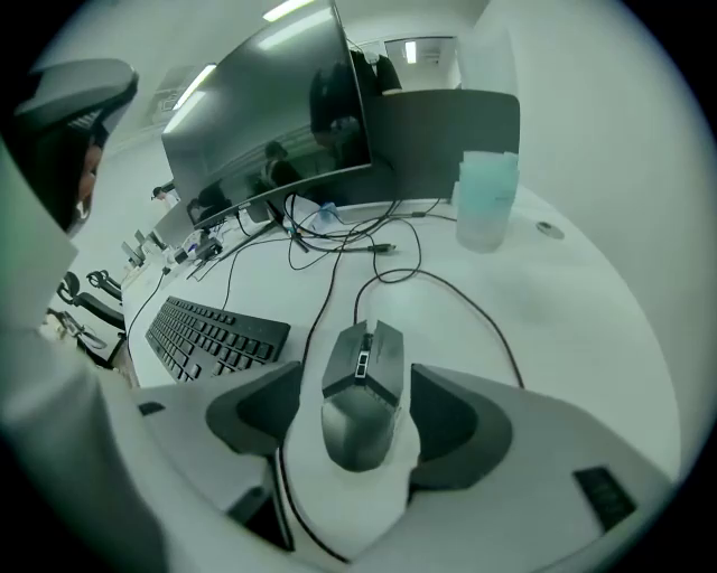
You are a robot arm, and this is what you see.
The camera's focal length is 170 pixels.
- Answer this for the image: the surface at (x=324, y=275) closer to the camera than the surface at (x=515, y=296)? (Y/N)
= N
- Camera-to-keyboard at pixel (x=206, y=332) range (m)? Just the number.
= 0.182
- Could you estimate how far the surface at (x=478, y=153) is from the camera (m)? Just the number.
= 0.161
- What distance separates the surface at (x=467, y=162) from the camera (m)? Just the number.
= 0.162
